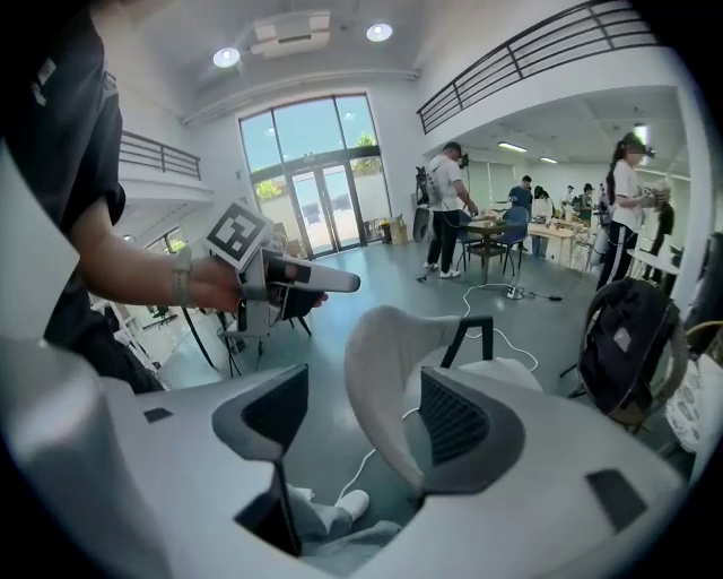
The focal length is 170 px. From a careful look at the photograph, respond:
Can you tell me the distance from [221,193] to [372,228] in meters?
4.177

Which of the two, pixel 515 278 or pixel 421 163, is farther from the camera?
pixel 421 163

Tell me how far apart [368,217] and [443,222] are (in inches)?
124.52

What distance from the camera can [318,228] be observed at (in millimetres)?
4519

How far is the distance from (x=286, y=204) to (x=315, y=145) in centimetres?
177.9

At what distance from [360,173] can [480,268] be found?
3.883 meters

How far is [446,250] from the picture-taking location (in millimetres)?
1950

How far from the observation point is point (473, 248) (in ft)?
6.411

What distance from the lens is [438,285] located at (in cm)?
195.7

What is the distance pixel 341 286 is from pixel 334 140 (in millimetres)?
5247

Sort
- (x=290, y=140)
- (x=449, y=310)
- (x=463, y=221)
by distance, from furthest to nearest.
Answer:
(x=290, y=140) > (x=463, y=221) > (x=449, y=310)

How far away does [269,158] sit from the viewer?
3535 mm

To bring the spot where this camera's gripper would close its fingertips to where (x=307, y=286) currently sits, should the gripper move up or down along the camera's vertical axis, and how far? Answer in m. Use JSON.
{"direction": "up", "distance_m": 0.051}

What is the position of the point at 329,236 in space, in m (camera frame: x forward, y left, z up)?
(4.656, 0.953, 1.373)

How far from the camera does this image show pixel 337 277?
19.9 centimetres

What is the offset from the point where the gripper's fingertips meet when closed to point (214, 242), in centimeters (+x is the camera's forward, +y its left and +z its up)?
(4.4, 15.9, 10.1)

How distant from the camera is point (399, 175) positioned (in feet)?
13.656

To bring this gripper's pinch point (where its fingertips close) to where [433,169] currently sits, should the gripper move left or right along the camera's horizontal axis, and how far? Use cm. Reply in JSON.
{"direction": "right", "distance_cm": 79.7}

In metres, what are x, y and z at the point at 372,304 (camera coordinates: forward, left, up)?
(1.869, -0.104, -0.217)

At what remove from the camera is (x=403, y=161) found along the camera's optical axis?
4004 mm

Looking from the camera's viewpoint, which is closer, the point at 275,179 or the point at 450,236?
the point at 450,236

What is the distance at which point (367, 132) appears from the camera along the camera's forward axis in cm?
369.9

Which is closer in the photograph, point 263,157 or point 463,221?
point 463,221

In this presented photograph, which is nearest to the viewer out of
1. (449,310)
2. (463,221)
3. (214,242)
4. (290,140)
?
(214,242)

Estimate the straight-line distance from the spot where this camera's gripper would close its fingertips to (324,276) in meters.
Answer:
0.116

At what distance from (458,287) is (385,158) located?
4064 mm

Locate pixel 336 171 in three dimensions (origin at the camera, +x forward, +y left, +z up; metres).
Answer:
(4.034, 0.721, 3.068)
